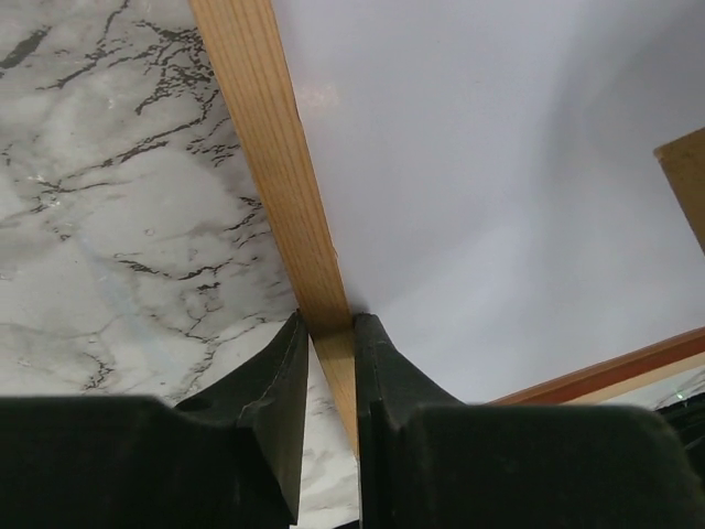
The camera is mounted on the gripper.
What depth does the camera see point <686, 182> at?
about 10.1 cm
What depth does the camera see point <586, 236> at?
about 16.7 cm
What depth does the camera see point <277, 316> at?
about 15.4 cm
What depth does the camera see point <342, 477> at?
about 24.5 cm
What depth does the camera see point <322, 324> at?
about 14.5 cm
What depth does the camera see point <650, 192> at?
about 16.2 cm
